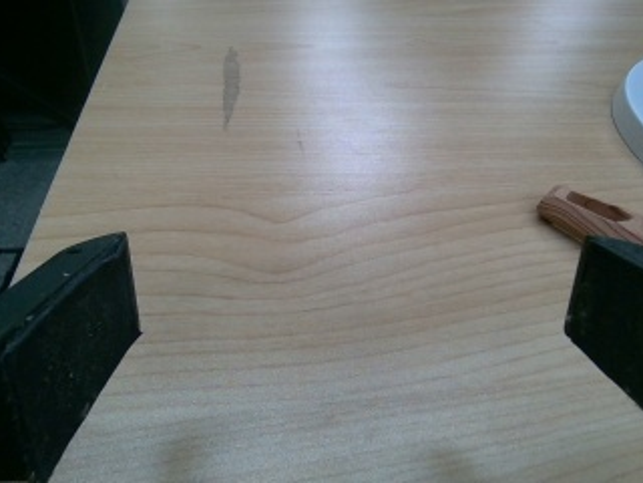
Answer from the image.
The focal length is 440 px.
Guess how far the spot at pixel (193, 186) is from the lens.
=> Roughly 17.9 cm
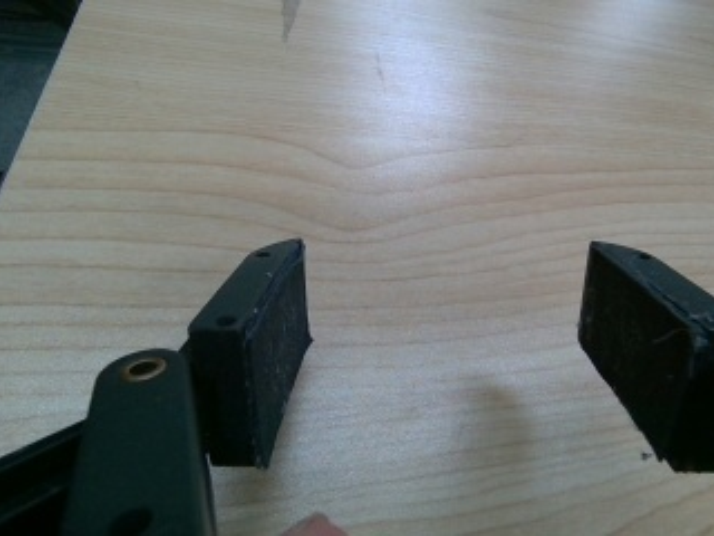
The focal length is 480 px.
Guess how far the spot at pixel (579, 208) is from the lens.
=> Roughly 15.4 cm
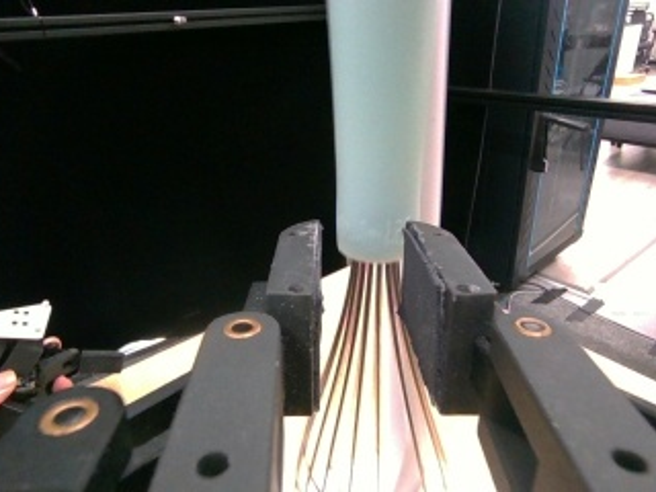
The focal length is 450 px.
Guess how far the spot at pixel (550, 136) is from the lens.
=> Roughly 145.9 cm
